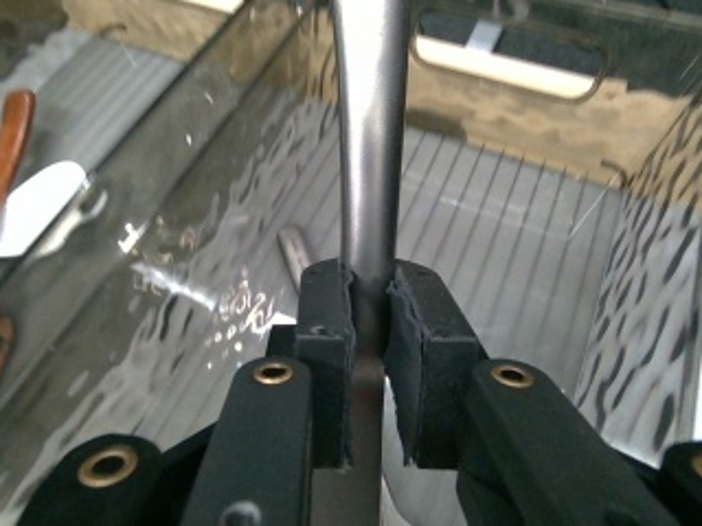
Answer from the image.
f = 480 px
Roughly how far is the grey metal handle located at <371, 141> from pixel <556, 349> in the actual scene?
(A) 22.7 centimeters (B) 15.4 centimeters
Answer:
(B)
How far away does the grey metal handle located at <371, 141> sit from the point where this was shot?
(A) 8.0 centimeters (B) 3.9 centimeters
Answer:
(A)
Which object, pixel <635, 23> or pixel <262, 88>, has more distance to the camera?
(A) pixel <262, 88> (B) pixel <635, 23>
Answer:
(A)
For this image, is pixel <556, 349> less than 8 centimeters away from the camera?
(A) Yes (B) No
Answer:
(B)
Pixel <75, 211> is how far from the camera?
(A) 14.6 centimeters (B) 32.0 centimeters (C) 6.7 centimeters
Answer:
(A)
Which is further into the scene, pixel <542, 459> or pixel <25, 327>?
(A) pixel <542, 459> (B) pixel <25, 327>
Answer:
(B)
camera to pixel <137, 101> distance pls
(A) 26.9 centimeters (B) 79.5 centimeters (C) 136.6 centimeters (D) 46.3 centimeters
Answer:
(A)
